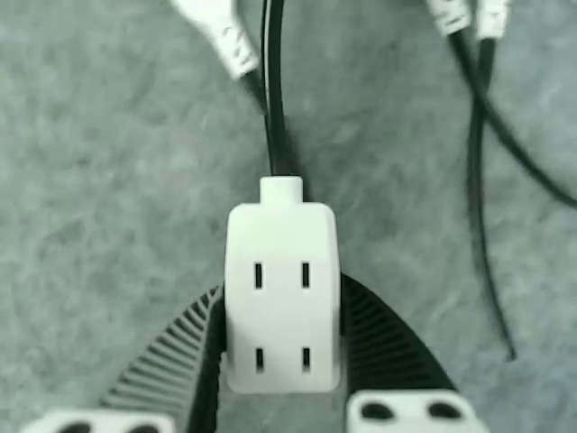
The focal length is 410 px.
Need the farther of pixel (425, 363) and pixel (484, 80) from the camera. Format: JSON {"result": "pixel (484, 80)"}
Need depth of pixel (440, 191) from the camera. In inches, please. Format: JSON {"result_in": 5}
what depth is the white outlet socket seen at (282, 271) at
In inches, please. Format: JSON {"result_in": 4}
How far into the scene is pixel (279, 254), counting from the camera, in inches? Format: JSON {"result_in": 4}
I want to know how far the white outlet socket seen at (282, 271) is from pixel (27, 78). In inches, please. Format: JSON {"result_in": 4}
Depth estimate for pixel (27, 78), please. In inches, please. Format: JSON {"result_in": 5}
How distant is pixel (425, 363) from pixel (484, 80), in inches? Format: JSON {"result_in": 3}
